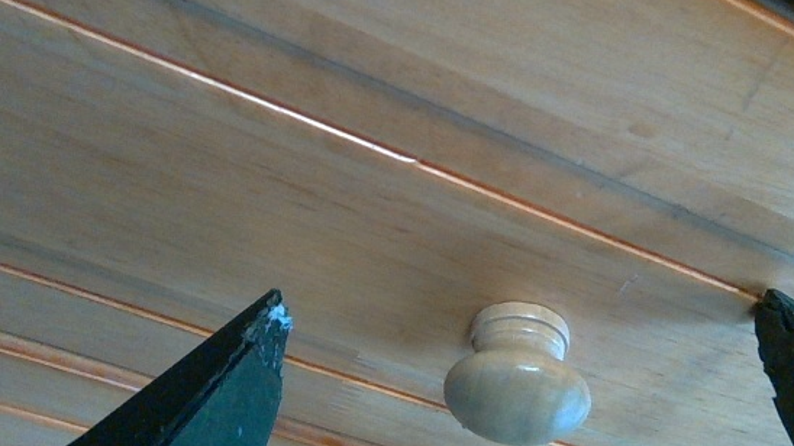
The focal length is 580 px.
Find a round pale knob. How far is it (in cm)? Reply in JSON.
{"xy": [513, 394], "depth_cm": 9.7}
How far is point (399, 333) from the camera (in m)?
0.119
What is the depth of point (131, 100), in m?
0.085
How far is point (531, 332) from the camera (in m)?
0.104
